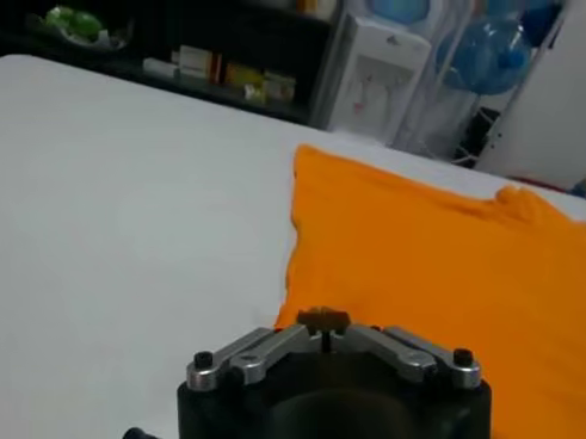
closer one (the spot at pixel x=345, y=121, the spot at pixel x=340, y=146): the spot at pixel x=340, y=146
more remote of the spot at pixel x=34, y=35 and the spot at pixel x=312, y=166: the spot at pixel x=34, y=35
Distance (the spot at pixel x=5, y=388, the spot at pixel x=106, y=45): 164.6cm
the spot at pixel x=112, y=136 → the spot at pixel x=312, y=166 length: 25.0cm
